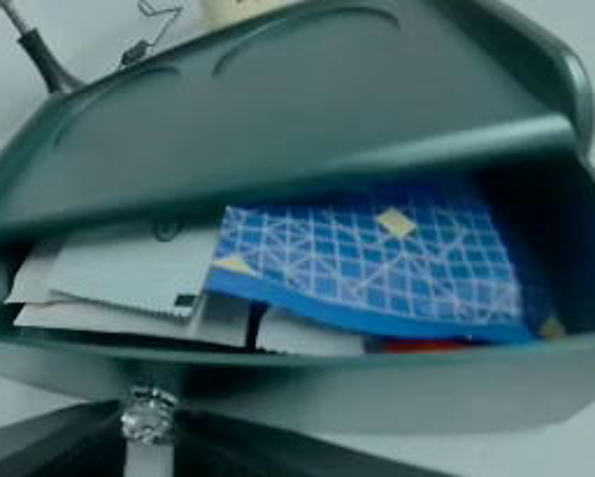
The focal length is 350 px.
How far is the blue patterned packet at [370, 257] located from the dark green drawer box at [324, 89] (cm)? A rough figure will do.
6
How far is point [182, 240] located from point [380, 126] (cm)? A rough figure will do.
7
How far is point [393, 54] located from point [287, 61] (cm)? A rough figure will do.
4
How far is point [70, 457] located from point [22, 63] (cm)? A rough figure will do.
93
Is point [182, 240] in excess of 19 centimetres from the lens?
No
